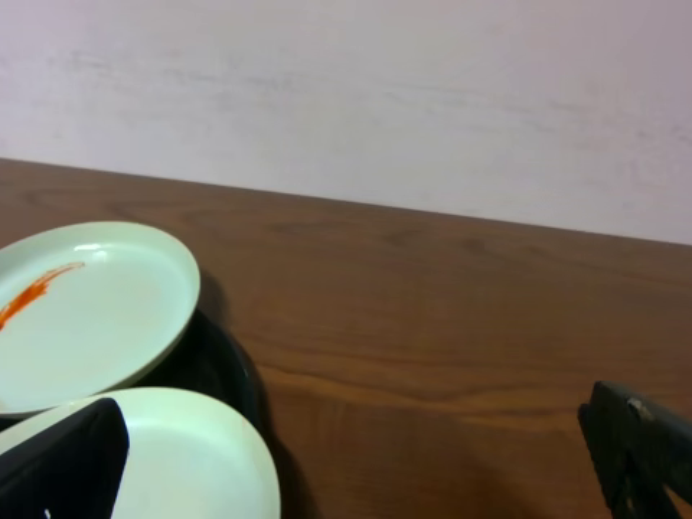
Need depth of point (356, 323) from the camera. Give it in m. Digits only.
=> 0.399
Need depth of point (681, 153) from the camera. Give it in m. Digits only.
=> 0.538
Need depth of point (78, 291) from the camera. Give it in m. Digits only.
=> 0.361
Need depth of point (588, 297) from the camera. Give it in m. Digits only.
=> 0.467
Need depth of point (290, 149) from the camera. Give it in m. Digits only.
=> 0.593
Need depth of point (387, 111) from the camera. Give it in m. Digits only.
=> 0.556
